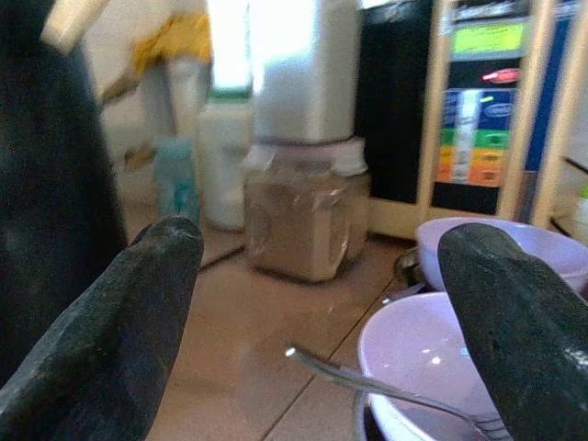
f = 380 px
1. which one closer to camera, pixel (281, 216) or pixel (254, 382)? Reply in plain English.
That's pixel (254, 382).
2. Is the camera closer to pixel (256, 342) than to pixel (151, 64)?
yes
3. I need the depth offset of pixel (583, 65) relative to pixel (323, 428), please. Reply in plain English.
110 mm farther.
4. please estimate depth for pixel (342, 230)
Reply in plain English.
About 380 mm.
